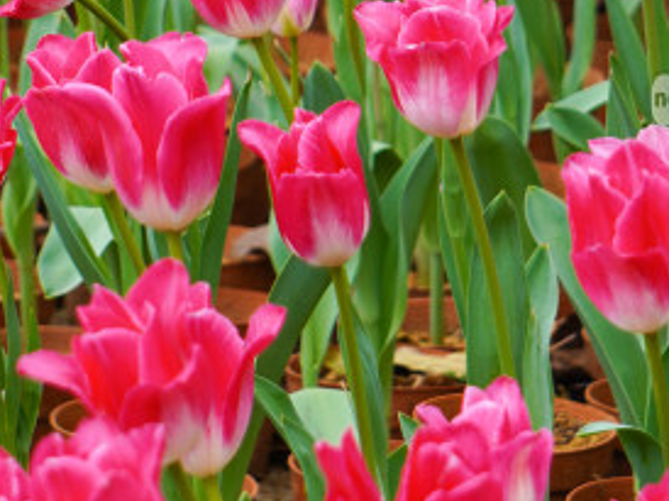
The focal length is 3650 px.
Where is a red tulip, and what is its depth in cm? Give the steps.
Position in the image: (164, 365)
Endpoints: (30, 353), (252, 392)
Apparent size = √((252 − 30)² + (392 − 353)²) = 225 px
Real size ≈ 8.8 cm
Distance = focal length × real size / apparent size = 3650 × 8.8 / 225 = 142.8 cm
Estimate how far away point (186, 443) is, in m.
1.440
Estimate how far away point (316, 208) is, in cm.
161.6
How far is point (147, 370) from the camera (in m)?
1.411
